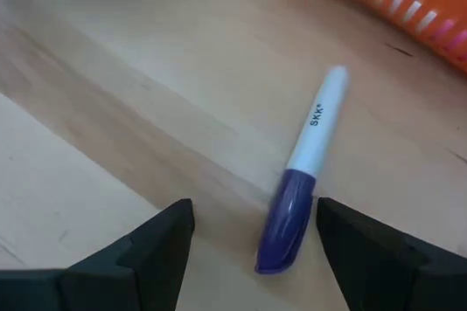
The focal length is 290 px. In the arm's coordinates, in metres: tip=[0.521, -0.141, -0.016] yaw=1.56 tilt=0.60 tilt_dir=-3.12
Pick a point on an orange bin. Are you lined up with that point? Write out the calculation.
Orange bin: at (444, 35)
Where the gripper would land if lowered vertically: (254, 206)
Gap right in the picture ≈ 0.075 m
Gap up in the picture ≈ 0.067 m
Picture right, in the arm's axes = (cos(yaw), sin(yaw)) = (cos(1.56), sin(1.56)) = (0.011, 1.000)
Picture up, in the arm's axes = (-sin(yaw), cos(yaw)) = (-1.000, 0.011)
Move = gap right * picture right + gap up * picture up = 0.075 * (0.011, 1.000) + 0.067 * (-1.000, 0.011) = (-0.066, 0.076) m
Target = tip + move = (0.521, -0.141) + (-0.066, 0.076) = (0.455, -0.065) m
Length of the move = sqrt((-0.066)^2 + 0.076^2) = 0.101 m
Lined up (within 0.02 m)? 0.101 >= 0.02, so no
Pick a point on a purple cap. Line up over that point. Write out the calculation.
Purple cap: at (301, 178)
Where the gripper would land if lowered vertically: (254, 206)
Gap right in the picture ≈ 0.016 m
Gap up in the picture ≈ 0.009 m
Picture right, in the arm's axes = (cos(yaw), sin(yaw)) = (cos(1.56), sin(1.56)) = (0.011, 1.000)
Picture up, in the arm's axes = (-sin(yaw), cos(yaw)) = (-1.000, 0.011)
Move = gap right * picture right + gap up * picture up = 0.016 * (0.011, 1.000) + 0.009 * (-1.000, 0.011) = (-0.009, 0.016) m
Target = tip + move = (0.521, -0.141) + (-0.009, 0.016) = (0.512, -0.125) m
Length of the move = sqrt((-0.009)^2 + 0.016^2) = 0.018 m
Lined up already (within 0.02 m)? 0.018 < 0.02, so yes
